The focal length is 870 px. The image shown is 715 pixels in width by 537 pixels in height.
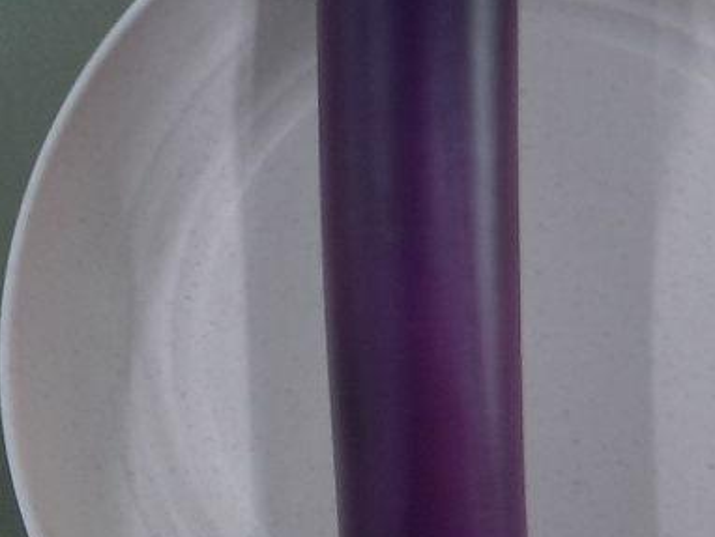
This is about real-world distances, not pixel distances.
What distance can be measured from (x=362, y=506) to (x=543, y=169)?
89 mm

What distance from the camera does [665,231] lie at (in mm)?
204

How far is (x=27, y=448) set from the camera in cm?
19.7

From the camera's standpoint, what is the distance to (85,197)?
0.680 ft

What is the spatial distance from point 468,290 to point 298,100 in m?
0.073

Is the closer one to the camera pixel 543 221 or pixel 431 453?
pixel 431 453

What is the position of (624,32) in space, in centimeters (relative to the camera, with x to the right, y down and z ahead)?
(6.3, -5.5, 20.6)

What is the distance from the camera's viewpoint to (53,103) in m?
0.234

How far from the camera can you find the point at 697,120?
0.204 metres

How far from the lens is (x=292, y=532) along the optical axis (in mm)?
210

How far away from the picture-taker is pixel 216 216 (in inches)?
8.54

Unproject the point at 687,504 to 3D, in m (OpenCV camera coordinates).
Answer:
(0.074, 0.053, 0.198)

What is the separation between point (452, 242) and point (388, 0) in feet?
0.164

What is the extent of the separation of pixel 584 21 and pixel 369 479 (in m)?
0.117

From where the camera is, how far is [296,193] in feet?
0.710

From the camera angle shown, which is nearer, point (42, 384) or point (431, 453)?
point (431, 453)

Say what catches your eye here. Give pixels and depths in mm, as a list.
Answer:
- eggplant [423, 281]: 172 mm
